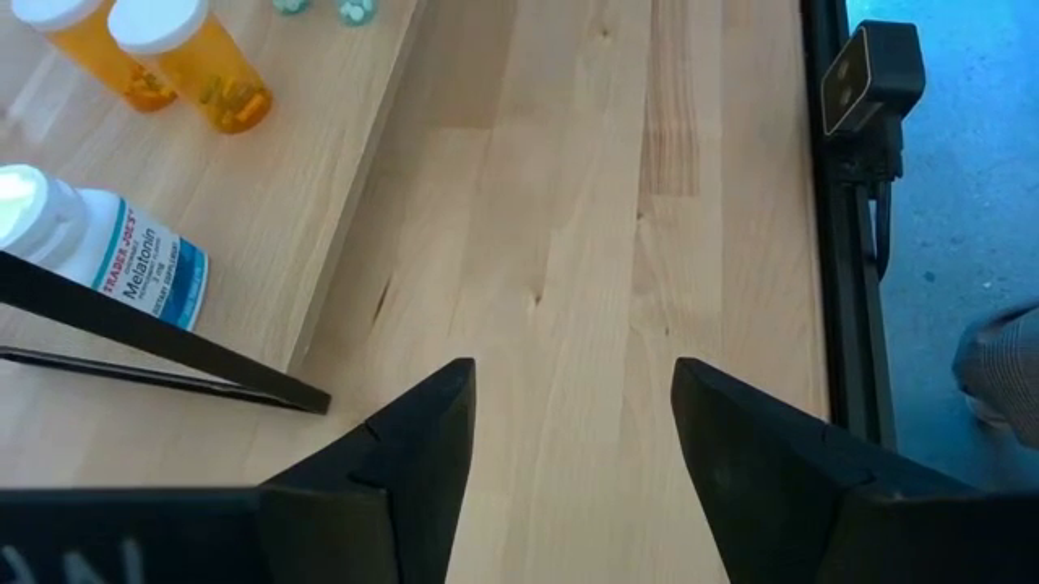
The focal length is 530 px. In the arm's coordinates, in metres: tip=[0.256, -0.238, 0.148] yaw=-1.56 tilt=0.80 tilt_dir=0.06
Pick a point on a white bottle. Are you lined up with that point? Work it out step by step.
White bottle: at (73, 229)
Spot straight below the gripper: (565, 480)
Error right in the image ≈ -0.181 m
Error up in the image ≈ 0.077 m
Image right, in the arm's axes = (cos(yaw), sin(yaw)) = (cos(-1.56), sin(-1.56)) = (0.011, -1.000)
Image up, in the arm's axes = (-sin(yaw), cos(yaw)) = (1.000, 0.011)
Move = error right × image right + error up × image up = -0.181 × (0.011, -1.000) + 0.077 × (1.000, 0.011) = (0.075, 0.182) m
Target = tip + move = (0.256, -0.238) + (0.075, 0.182) = (0.331, -0.056) m
Distance to move = √(0.075² + 0.182²) = 0.197 m
Lined up (within 0.02 m)? 0.197 ≥ 0.02, so no
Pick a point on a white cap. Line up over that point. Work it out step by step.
White cap: at (153, 26)
Spot straight below the gripper: (565, 480)
Error right in the image ≈ -0.187 m
Error up in the image ≈ 0.189 m
Image right, in the arm's axes = (cos(yaw), sin(yaw)) = (cos(-1.56), sin(-1.56)) = (0.011, -1.000)
Image up, in the arm's axes = (-sin(yaw), cos(yaw)) = (1.000, 0.011)
Move = error right × image right + error up × image up = -0.187 × (0.011, -1.000) + 0.189 × (1.000, 0.011) = (0.187, 0.189) m
Target = tip + move = (0.256, -0.238) + (0.187, 0.189) = (0.443, -0.049) m
Distance to move = √(0.187² + 0.189²) = 0.266 m
Lined up already (within 0.02 m)? 0.266 ≥ 0.02, so no
